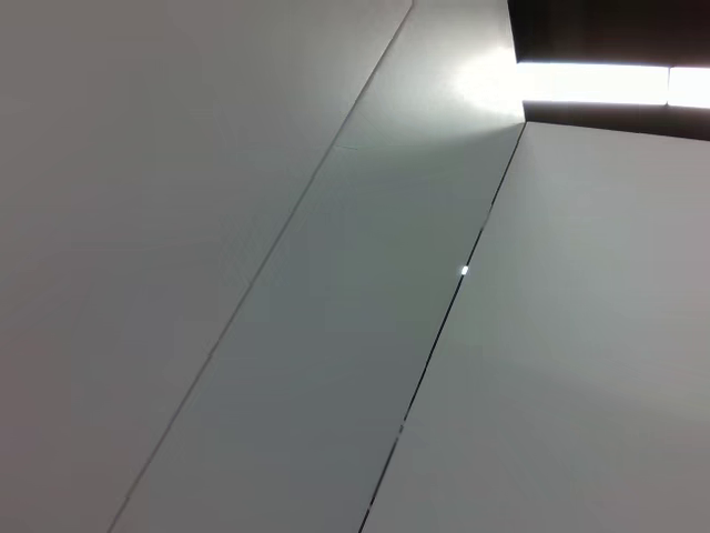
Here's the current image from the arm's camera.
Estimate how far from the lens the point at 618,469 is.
29.8 in
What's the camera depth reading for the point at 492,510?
30.8 in
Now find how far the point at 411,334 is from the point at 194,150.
17.8 in
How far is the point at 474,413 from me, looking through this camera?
33.5 in
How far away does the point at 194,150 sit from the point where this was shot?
18.4 in
